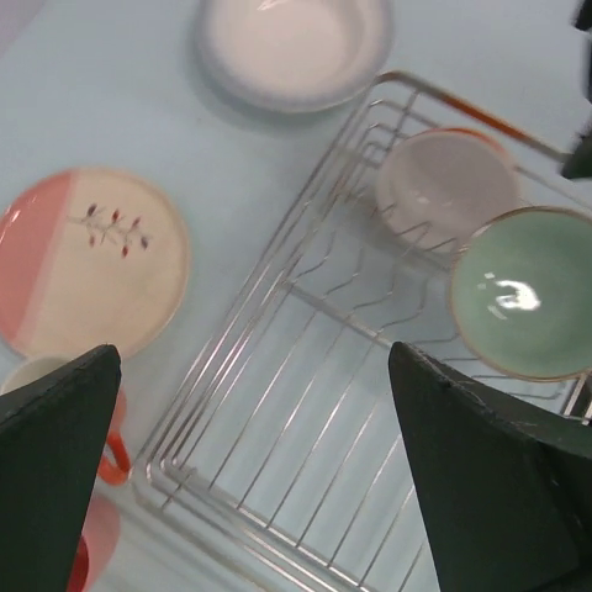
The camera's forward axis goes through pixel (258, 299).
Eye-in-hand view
> Assuming the axes x right, y down, z forward, what is the location of the mug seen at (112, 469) in mm relative to the camera?
[-112, 130, 369]
